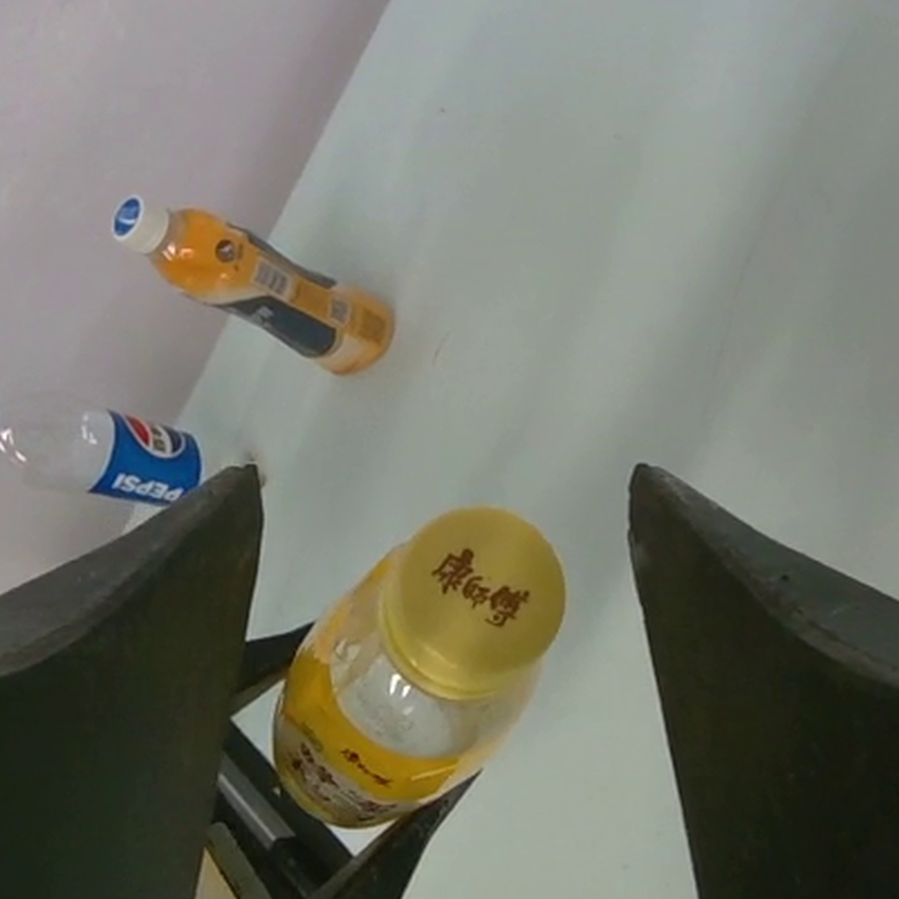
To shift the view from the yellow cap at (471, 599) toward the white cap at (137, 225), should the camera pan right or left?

left

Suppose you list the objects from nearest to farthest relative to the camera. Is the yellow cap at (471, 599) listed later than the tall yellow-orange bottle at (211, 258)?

no

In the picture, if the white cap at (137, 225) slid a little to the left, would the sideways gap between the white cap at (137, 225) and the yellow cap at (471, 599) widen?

yes

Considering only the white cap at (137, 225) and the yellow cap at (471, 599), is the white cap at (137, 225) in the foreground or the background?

the background

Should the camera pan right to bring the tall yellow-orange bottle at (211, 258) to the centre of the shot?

no

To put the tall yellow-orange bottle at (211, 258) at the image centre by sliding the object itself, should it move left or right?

right

